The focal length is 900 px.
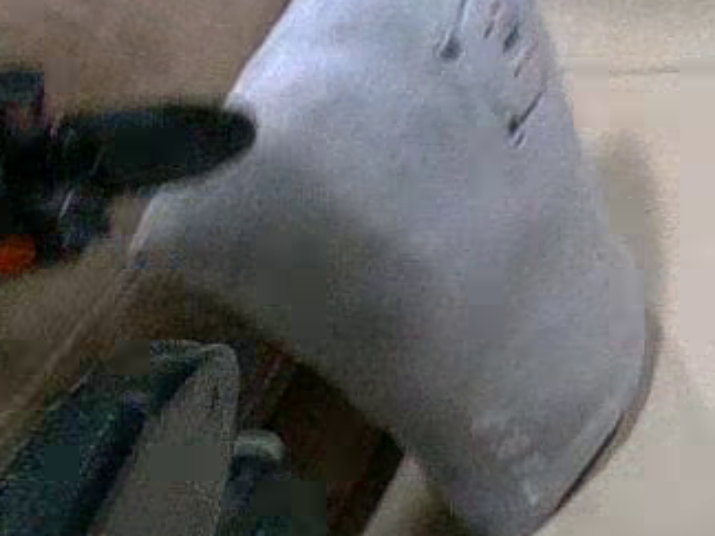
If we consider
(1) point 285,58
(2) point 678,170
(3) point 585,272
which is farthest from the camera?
(2) point 678,170

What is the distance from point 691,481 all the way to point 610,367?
0.103 meters

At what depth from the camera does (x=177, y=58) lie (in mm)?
499

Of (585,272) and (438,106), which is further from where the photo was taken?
(585,272)

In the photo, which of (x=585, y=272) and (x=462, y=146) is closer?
(x=462, y=146)

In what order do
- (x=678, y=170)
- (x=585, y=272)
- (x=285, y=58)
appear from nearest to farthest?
(x=285, y=58)
(x=585, y=272)
(x=678, y=170)

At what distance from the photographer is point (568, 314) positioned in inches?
21.24

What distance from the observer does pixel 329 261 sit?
42.9 cm

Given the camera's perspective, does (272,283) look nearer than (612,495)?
Yes

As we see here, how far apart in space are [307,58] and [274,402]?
230mm

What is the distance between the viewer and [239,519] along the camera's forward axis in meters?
0.360

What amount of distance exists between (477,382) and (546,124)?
153 mm

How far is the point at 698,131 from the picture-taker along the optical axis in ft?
2.477

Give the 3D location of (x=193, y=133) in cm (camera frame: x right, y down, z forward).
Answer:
(-5.4, -4.4, 30.6)

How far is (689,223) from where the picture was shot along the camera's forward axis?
0.712 meters

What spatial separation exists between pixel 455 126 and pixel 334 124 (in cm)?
6.6

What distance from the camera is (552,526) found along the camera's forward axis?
0.632 meters

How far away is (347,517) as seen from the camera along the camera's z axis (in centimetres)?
70.2

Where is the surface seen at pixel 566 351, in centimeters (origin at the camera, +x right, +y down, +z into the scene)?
(13.1, 5.3, 55.0)

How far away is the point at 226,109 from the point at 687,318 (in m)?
0.466

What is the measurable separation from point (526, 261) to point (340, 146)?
136 millimetres

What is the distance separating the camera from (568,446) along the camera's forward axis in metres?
0.601

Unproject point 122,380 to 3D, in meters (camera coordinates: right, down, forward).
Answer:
(-0.021, 0.010, 0.084)
